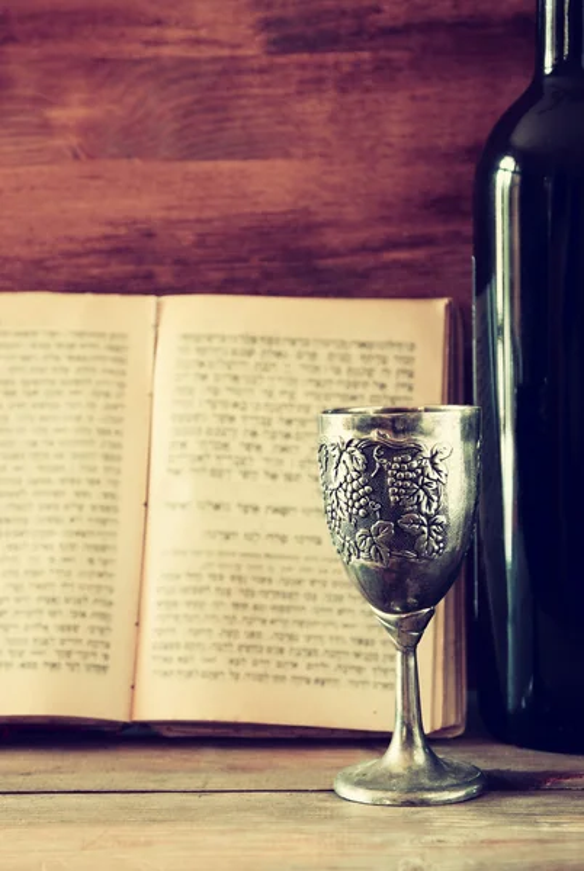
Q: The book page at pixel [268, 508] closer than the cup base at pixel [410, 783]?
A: No.
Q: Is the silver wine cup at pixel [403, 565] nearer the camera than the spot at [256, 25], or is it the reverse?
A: The silver wine cup at pixel [403, 565].
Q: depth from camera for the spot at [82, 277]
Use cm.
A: About 79.8 cm.
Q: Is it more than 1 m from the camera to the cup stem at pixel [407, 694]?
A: No.
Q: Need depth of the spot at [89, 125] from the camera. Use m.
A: About 0.800 m.
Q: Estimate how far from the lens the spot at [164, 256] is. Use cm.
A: About 79.7 cm.
